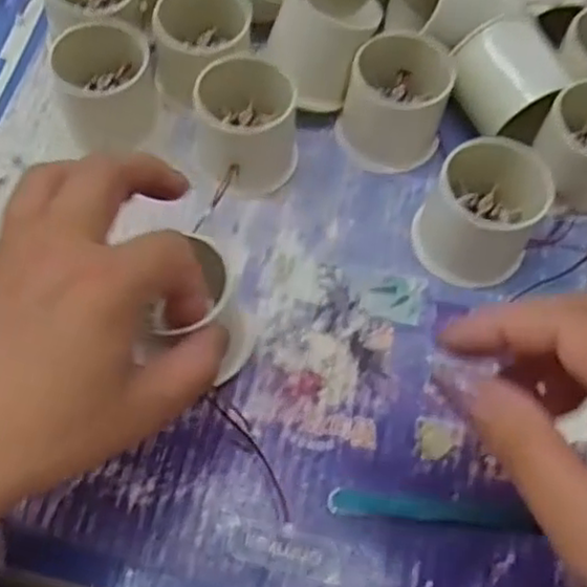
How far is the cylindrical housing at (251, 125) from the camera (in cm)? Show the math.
Endpoints: (244, 54), (244, 198)
Actual size ≈ 7.5 cm
Size in pixels = 198 - 54 = 144 px
Focal length ≈ 730 px
Depth = focal length * actual size / size in pixels = 730 * 7.5 / 144 = 38.0 cm
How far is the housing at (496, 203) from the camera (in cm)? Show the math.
Endpoints: (519, 142), (444, 281)
Actual size ≈ 7.7 cm
Size in pixels = sqrt((519 - 444)^2 + (281 - 142)^2) = 158 px
Depth = focal length * actual size / size in pixels = 730 * 7.7 / 158 = 35.6 cm
